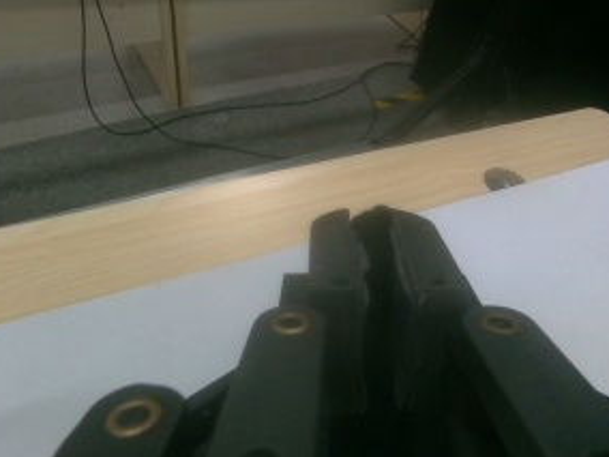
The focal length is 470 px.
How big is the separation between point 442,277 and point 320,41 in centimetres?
201.6

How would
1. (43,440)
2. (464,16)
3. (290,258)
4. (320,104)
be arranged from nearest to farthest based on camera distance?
(43,440) < (290,258) < (464,16) < (320,104)

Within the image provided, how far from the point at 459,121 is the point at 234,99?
2.561 feet

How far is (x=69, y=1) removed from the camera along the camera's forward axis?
114.2 centimetres

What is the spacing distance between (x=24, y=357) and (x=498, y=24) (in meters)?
1.442

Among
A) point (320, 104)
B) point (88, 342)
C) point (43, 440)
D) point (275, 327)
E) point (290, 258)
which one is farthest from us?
point (320, 104)

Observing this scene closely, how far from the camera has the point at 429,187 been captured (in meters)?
0.456

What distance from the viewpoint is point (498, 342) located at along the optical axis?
0.065 meters

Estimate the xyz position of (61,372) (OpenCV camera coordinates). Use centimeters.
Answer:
(-14.0, 8.3, 27.6)

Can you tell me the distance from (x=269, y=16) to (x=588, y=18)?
91.3 centimetres

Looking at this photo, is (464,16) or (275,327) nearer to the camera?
(275,327)

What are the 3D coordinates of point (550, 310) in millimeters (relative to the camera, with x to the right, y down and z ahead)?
(188, 63, 348)

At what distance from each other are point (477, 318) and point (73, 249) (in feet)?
1.148

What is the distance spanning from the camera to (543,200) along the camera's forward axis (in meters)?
0.431

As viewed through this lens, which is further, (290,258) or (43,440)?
(290,258)

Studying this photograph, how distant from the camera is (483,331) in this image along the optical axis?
6.8 cm

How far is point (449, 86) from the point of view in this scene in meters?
1.483

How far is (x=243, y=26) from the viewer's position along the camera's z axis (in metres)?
1.428

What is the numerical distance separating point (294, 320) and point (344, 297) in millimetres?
10

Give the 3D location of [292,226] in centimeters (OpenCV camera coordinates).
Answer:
(-1.0, -0.2, 40.0)

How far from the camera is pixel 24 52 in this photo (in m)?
1.177

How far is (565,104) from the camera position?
1331 millimetres
